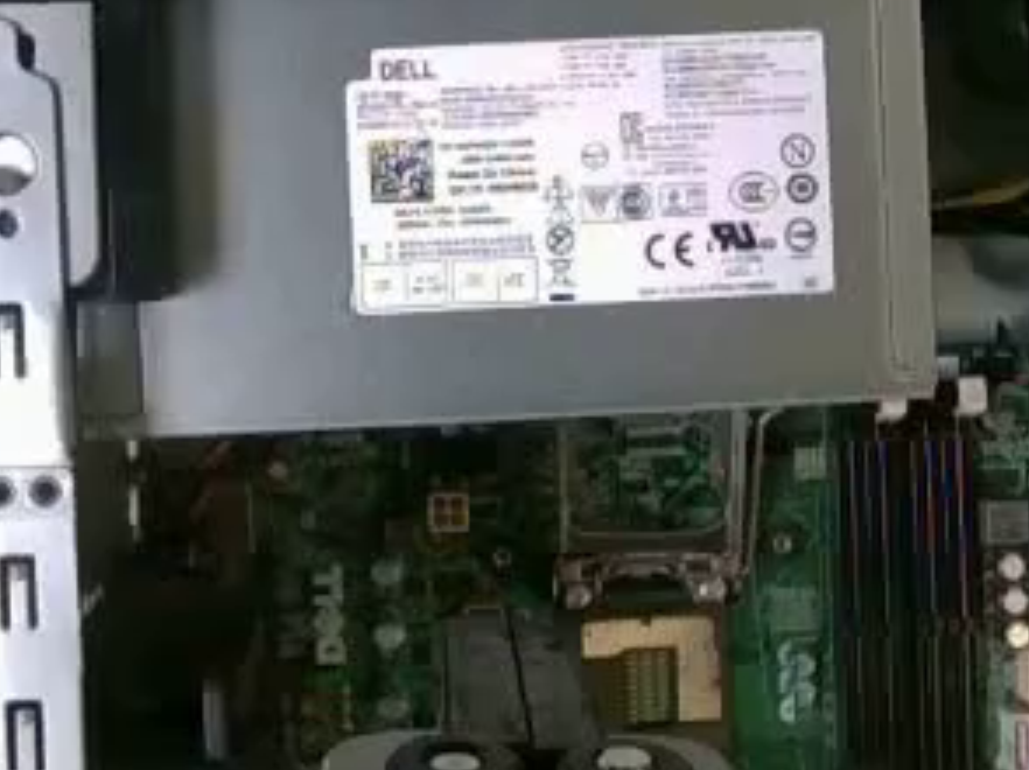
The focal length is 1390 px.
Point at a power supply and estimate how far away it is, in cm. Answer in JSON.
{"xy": [519, 222], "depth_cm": 22.3}
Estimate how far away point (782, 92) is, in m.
0.224
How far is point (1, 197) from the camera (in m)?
0.207
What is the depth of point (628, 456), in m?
0.366
